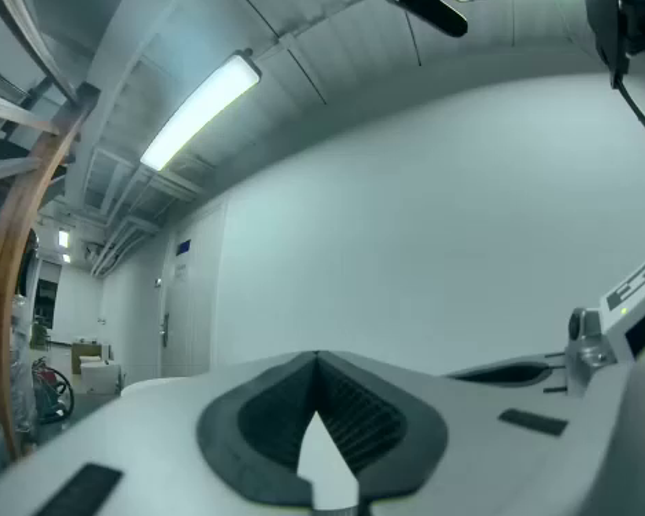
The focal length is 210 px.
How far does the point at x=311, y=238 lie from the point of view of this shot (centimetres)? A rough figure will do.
Close to 103 centimetres.
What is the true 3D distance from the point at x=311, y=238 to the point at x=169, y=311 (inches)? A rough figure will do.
The distance is about 62 inches.
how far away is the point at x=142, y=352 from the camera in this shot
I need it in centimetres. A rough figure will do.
I'd estimate 183 centimetres.
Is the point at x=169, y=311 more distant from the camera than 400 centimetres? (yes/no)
no
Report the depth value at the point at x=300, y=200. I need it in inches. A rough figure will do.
Maybe 44 inches.
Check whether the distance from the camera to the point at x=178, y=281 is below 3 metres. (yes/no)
yes
